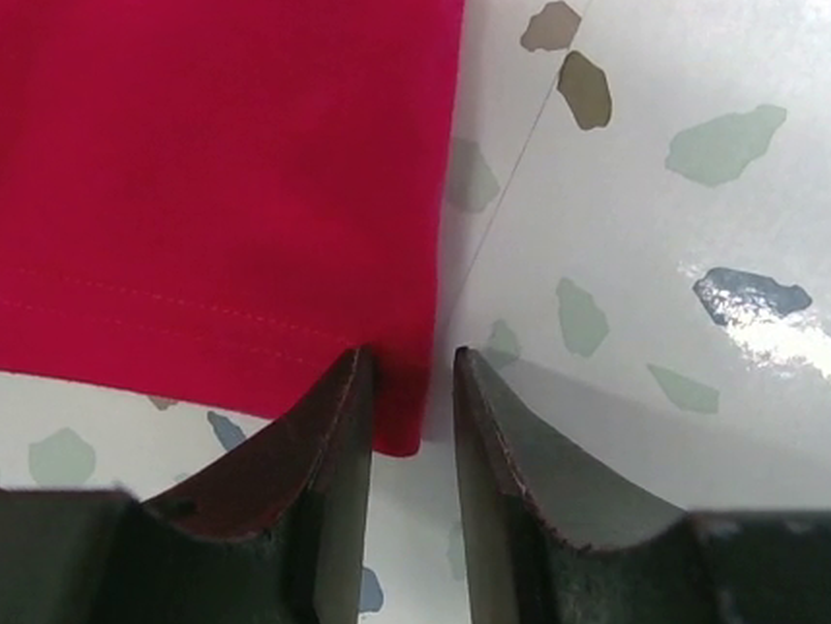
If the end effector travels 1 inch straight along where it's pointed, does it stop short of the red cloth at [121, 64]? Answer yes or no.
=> Yes.
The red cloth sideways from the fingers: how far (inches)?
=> left: 2.1
